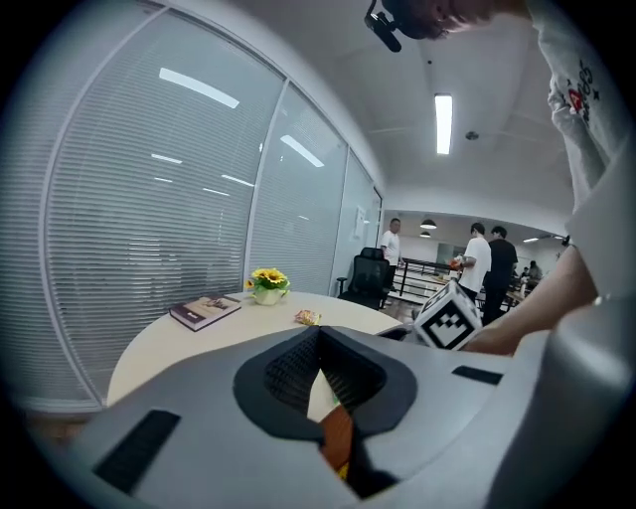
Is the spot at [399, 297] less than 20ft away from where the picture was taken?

Yep.

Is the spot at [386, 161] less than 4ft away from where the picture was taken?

Nope.

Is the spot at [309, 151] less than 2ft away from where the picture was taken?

Nope.

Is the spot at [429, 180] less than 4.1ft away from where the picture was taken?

Nope.

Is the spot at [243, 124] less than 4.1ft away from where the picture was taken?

Yep.

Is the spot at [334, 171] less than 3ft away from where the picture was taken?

Nope.

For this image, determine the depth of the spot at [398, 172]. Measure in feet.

10.0ft.

